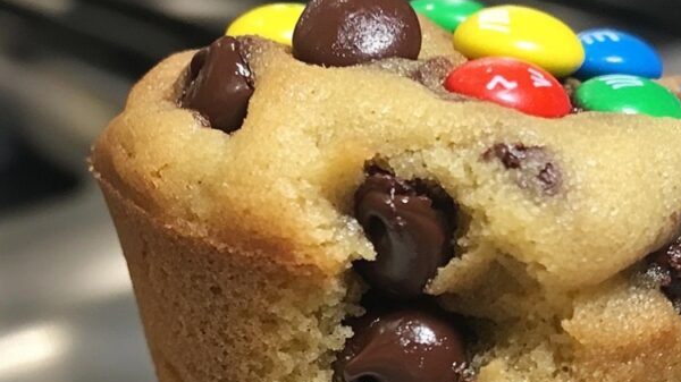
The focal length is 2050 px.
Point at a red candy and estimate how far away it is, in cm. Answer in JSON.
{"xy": [511, 86], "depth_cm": 19.7}
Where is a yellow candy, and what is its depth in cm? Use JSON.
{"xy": [521, 37], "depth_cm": 20.6}
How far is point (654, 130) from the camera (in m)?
0.196
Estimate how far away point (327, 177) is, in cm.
19.1
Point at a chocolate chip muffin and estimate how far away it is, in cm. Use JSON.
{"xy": [445, 266], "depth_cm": 18.9}
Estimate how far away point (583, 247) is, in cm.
18.9
